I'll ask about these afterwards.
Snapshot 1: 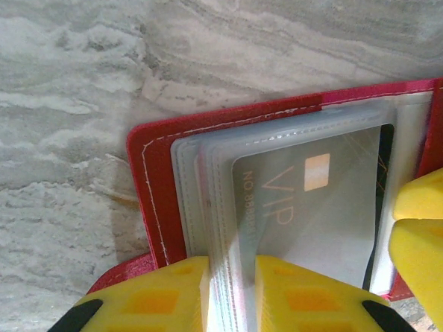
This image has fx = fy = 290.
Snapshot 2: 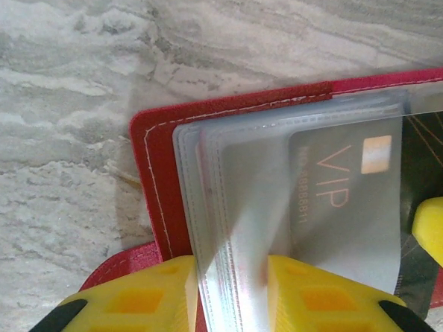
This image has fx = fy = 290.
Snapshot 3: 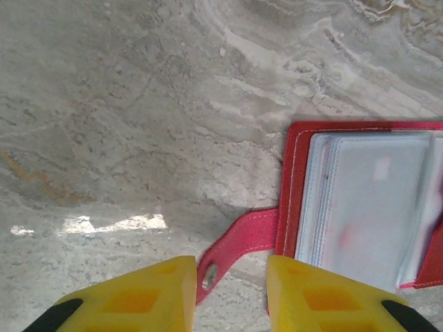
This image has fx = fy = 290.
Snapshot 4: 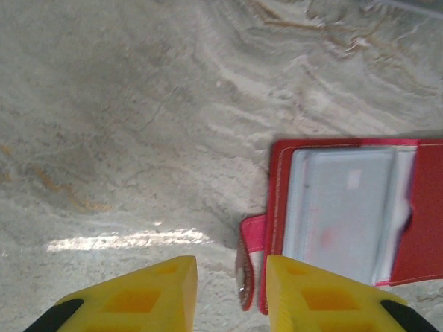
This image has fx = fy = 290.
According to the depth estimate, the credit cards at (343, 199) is 16.2 centimetres from the camera.
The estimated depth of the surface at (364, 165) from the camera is 16.1 centimetres.
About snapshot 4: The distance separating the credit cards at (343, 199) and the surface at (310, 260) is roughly 3.9 centimetres.
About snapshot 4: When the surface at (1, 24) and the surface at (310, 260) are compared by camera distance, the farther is the surface at (310, 260).
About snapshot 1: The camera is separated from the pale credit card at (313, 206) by 9.1 centimetres.
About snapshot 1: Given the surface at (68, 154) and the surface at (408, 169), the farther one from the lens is the surface at (408, 169).
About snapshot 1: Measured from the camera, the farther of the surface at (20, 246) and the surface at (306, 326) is the surface at (20, 246).
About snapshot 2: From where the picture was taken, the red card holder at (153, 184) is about 8.2 centimetres away.
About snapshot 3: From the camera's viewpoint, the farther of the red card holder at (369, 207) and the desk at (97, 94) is the red card holder.
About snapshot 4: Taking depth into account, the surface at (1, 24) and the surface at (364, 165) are 17.4 centimetres apart.
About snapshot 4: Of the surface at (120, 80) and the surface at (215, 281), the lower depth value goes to the surface at (120, 80).
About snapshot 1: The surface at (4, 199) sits 7.2 centimetres from the camera.
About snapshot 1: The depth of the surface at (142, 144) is 7.6 centimetres.
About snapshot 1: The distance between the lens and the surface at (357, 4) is 8.2 centimetres.
